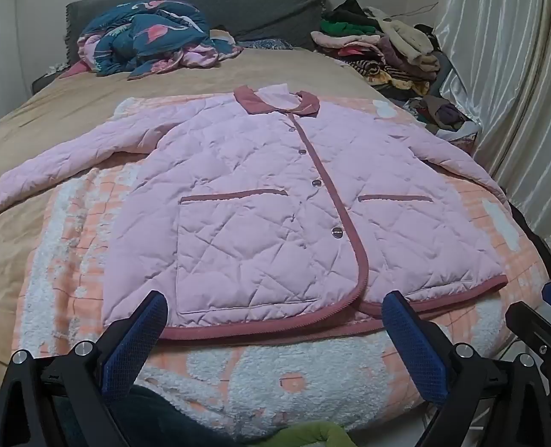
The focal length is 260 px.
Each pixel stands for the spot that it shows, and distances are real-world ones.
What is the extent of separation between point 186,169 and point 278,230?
0.595 feet

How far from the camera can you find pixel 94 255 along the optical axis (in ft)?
0.930

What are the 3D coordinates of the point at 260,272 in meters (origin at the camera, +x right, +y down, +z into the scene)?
(-0.015, 0.049, 0.260)

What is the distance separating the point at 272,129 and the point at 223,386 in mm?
459

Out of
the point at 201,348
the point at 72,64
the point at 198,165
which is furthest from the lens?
the point at 72,64

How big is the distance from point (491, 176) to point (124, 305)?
1.897 m

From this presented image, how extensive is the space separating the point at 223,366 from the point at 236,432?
7.8 centimetres

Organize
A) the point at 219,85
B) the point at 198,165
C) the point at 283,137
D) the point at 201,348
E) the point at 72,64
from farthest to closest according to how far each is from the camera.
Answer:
1. the point at 72,64
2. the point at 219,85
3. the point at 283,137
4. the point at 198,165
5. the point at 201,348

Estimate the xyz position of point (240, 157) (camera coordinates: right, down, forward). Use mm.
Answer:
(-56, -107, 412)

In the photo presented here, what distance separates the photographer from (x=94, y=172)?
1.244ft

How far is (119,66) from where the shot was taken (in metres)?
1.034

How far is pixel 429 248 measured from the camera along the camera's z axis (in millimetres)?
300

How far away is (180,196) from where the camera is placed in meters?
0.329

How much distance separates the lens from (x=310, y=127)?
0.538 m

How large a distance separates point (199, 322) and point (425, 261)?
26.9 cm

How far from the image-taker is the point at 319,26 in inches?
63.71

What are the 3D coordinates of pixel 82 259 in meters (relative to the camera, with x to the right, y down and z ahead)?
(-0.254, 0.048, 0.274)

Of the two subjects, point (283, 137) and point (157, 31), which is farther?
point (157, 31)

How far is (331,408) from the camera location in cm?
21.9

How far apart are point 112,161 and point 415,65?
186.5 centimetres

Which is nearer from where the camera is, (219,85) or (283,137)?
(283,137)

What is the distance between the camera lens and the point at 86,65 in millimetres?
1158

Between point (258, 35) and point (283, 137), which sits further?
point (258, 35)
